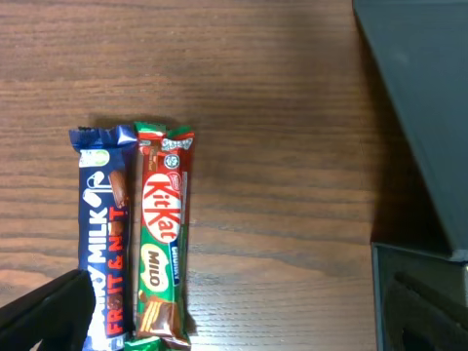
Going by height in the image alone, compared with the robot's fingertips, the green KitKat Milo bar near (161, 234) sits higher.
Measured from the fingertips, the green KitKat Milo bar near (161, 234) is 101 mm away.
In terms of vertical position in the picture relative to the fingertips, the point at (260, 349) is further down.
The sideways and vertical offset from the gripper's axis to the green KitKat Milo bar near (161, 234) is 43 mm to the left and 41 mm down.
